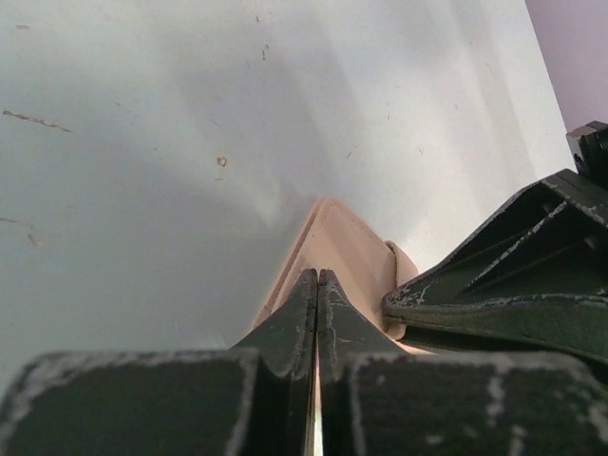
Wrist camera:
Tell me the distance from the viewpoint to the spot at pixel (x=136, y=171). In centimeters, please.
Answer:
13.0 centimeters.
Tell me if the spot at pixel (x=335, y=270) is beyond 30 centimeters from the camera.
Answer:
No.
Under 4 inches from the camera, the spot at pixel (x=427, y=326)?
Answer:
No.
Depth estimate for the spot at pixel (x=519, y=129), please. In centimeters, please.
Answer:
38.9 centimeters.
